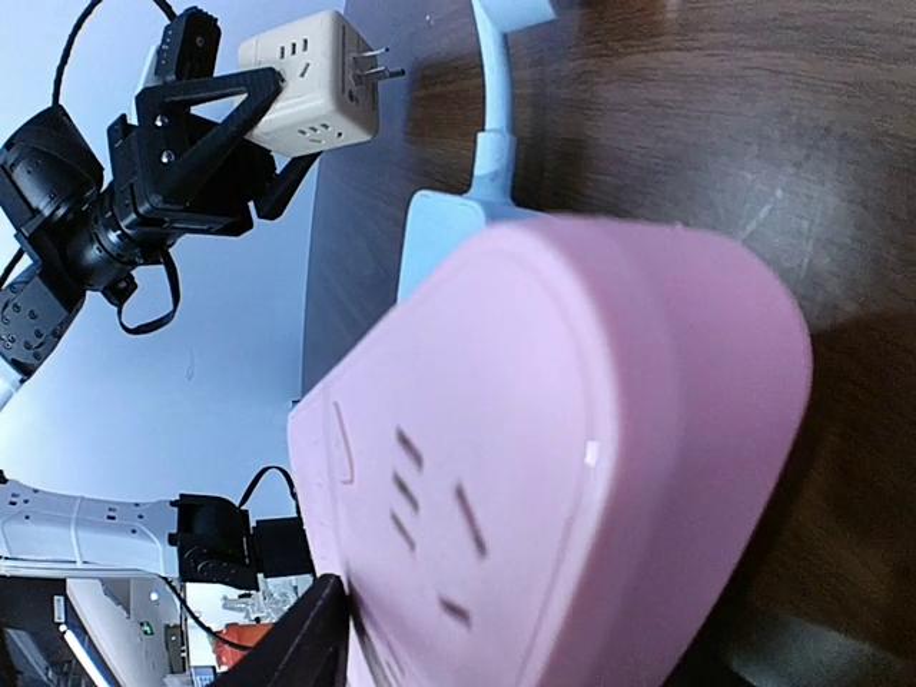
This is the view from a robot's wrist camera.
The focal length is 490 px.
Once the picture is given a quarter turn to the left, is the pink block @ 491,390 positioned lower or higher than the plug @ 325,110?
Higher
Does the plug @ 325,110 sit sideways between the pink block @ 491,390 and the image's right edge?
No
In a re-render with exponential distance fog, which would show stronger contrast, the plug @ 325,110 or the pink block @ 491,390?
The pink block
